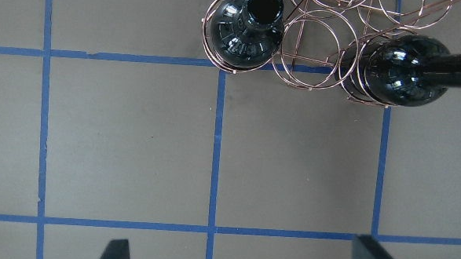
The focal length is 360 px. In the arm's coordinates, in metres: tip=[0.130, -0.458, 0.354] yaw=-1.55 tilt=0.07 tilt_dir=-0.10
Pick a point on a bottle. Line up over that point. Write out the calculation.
Bottle: at (261, 30)
Spot straight below the gripper: (218, 145)
Error right in the picture ≈ 0.026 m
Error up in the picture ≈ 0.114 m
Picture right, in the arm's axes = (cos(yaw), sin(yaw)) = (cos(-1.55), sin(-1.55)) = (0.021, -1.000)
Picture up, in the arm's axes = (-sin(yaw), cos(yaw)) = (1.000, 0.021)
Move = error right * picture right + error up * picture up = 0.026 * (0.021, -1.000) + 0.114 * (1.000, 0.021) = (0.115, -0.024) m
Target = tip + move = (0.130, -0.458) + (0.115, -0.024) = (0.245, -0.482) m
Distance to move = sqrt(0.115^2 + (-0.024)^2) = 0.117 m
Lined up to begin with (within 0.02 m)? 0.117 >= 0.02, so no
